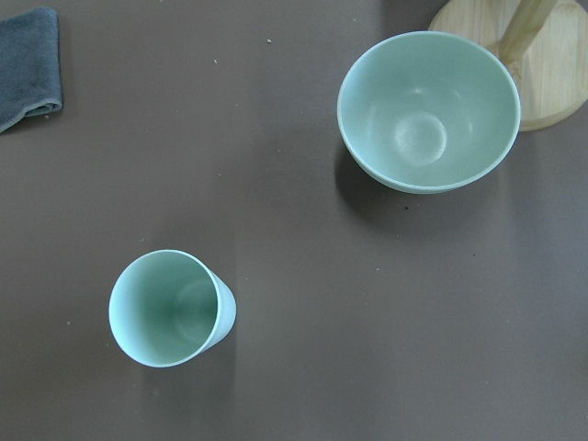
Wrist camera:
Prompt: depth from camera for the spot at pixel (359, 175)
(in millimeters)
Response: 374 millimeters

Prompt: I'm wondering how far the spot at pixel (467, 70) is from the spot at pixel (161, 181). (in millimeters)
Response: 282 millimeters

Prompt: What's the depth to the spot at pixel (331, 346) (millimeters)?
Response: 341 millimeters

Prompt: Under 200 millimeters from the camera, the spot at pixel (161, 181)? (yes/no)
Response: no

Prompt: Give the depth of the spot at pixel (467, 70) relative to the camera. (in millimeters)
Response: 342 millimeters

